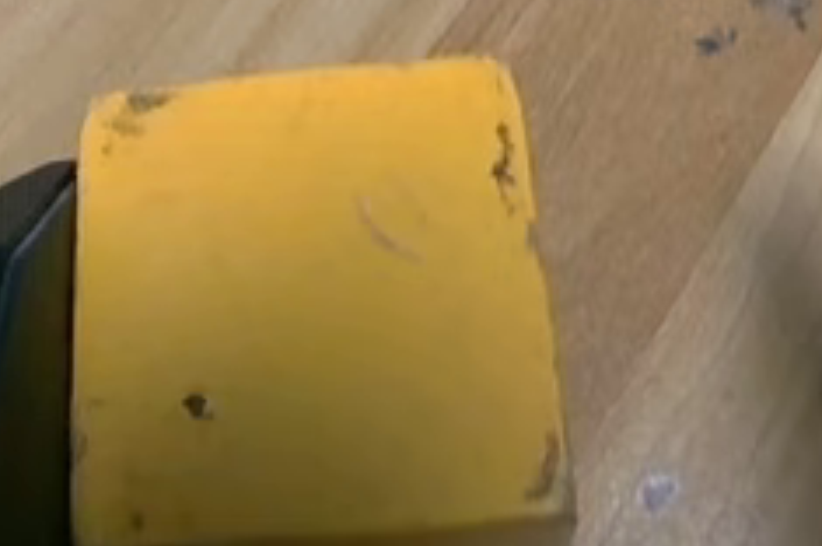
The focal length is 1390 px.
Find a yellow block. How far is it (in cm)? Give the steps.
Location: (320, 397)
Edges: (75, 362), (550, 326)
Size in pixels = √((550 - 75)² + (362 - 326)²) = 476 px
Actual size ≈ 3.7 cm
Depth = focal length × actual size / size in pixels = 1390 × 3.7 / 476 = 10.8 cm
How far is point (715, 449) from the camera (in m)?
0.14
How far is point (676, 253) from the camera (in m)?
0.15
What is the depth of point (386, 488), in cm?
10.1
